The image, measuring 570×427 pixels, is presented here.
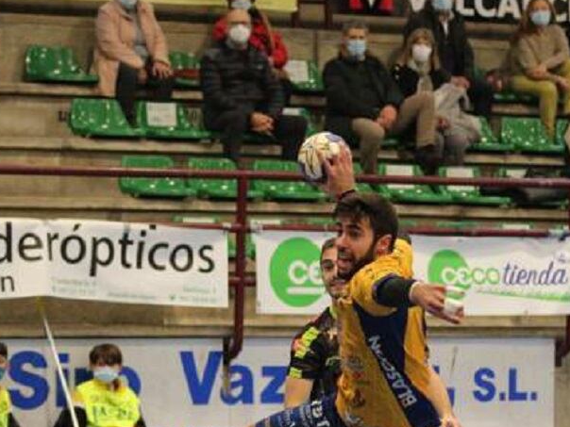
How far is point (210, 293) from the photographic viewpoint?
18.1 meters

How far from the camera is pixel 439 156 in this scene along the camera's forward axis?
70.7 ft

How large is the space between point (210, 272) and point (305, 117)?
351 centimetres

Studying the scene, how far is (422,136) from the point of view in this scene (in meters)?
21.4

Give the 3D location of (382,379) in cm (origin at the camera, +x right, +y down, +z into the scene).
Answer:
(41, 70, 926)

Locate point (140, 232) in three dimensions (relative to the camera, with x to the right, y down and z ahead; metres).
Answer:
(-1.16, 0.15, 17.93)

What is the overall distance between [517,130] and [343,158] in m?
13.6

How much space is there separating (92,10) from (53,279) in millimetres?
5924

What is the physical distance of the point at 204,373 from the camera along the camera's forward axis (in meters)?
18.4

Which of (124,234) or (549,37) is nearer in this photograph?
(124,234)

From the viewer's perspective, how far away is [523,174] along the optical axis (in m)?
22.6

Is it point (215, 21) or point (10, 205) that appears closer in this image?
point (10, 205)

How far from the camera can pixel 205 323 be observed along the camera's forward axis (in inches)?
725

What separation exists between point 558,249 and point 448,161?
2817 millimetres

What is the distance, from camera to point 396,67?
22.0m

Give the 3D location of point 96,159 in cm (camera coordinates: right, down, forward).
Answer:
(-177, -50, 2106)

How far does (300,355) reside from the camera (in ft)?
37.7

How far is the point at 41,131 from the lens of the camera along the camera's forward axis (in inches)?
838

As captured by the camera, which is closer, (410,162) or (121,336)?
(121,336)

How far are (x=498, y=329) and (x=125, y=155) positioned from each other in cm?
409

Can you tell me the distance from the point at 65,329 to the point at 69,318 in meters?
0.18
